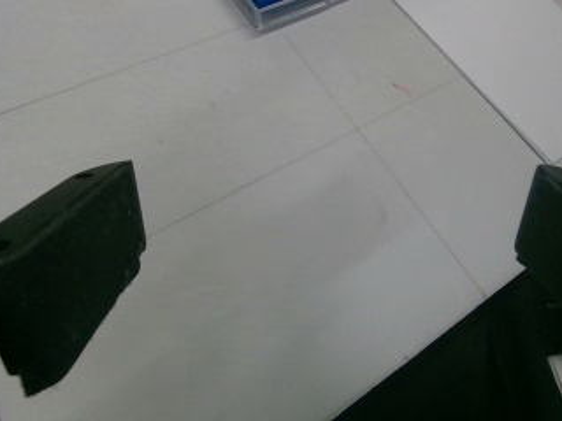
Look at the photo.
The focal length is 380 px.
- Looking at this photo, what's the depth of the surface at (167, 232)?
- Approximately 0.176 m.
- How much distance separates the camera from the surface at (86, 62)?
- It's roughly 0.209 m from the lens.
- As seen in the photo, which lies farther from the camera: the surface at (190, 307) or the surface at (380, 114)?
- The farther one is the surface at (380, 114).
